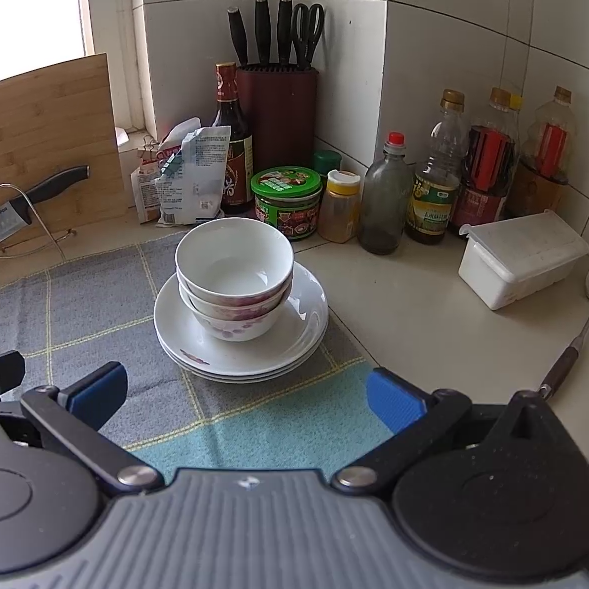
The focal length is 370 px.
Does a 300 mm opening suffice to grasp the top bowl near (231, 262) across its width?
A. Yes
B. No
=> A
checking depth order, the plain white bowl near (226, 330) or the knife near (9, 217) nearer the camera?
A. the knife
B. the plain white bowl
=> B
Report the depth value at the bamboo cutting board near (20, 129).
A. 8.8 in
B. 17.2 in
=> B
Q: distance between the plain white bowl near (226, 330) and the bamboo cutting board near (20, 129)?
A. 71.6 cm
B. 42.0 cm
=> B
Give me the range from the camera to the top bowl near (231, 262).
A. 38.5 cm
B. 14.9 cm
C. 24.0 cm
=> A
